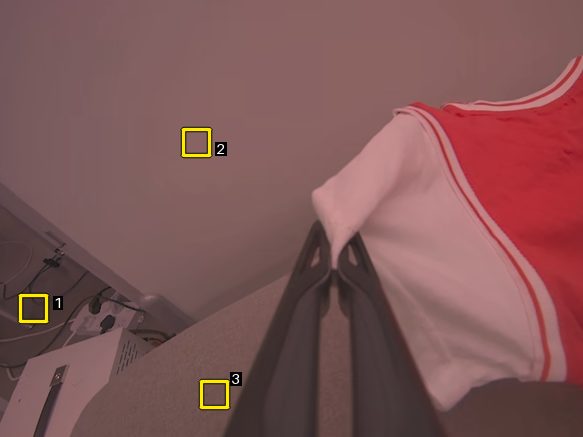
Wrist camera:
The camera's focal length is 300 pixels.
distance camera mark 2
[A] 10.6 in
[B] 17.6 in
B
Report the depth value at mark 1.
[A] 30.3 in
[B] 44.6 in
B
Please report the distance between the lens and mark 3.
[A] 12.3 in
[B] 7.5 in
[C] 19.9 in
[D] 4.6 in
A
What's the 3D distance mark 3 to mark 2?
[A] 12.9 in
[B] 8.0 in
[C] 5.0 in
A
